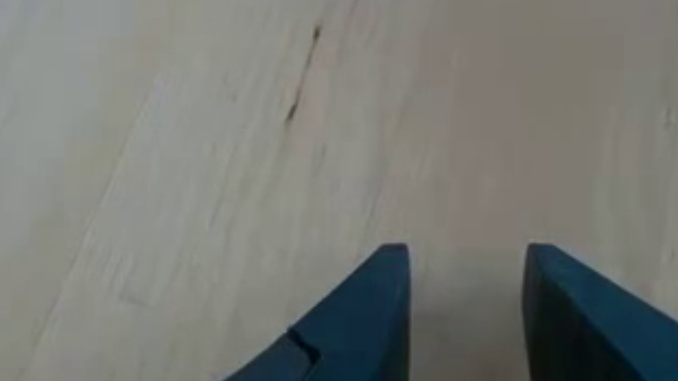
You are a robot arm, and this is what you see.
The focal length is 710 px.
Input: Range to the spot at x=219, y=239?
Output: 12.0 cm
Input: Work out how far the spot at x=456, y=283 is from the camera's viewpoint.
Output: 11.2 cm
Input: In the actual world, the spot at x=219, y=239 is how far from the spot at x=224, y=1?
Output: 4.8 cm
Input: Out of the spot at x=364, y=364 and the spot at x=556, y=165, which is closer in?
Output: The spot at x=364, y=364
